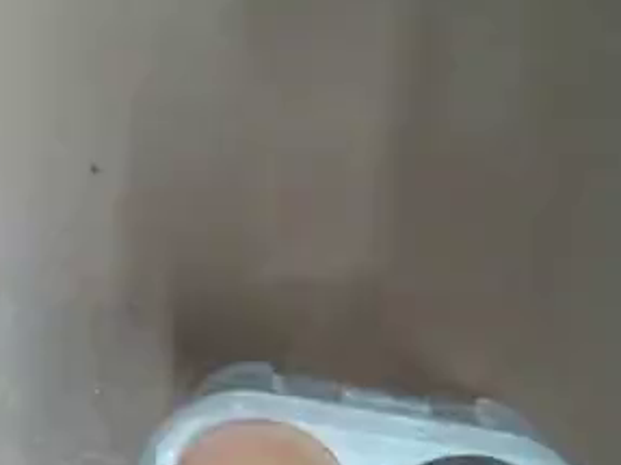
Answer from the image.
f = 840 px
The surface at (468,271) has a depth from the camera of 207mm.
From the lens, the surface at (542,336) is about 209mm away.
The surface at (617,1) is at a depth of 203mm.
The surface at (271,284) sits 207mm from the camera.
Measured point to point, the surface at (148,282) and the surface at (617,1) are 129mm apart.
